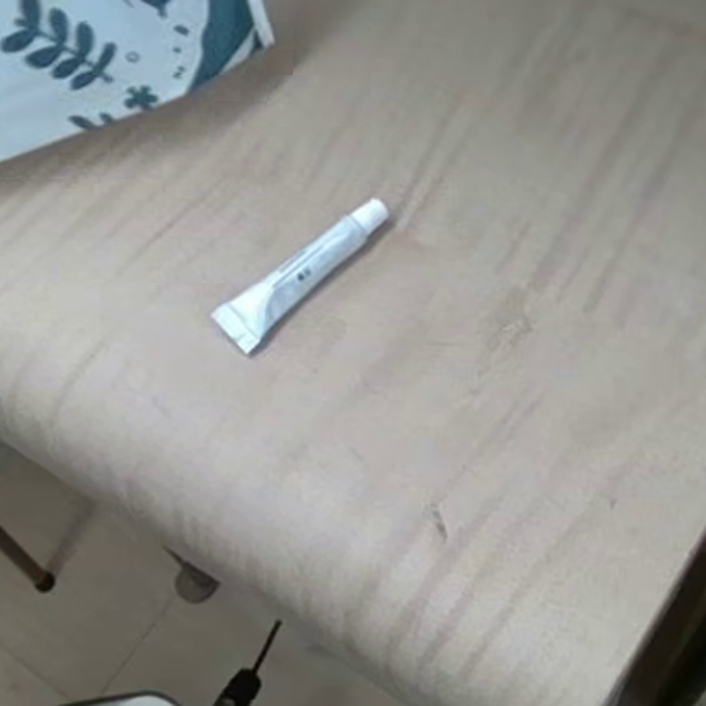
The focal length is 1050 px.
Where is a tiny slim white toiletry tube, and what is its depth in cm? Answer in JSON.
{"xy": [248, 316], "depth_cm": 37.4}
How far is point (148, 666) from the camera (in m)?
1.149
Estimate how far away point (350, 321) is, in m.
0.375
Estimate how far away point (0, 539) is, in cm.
112.5
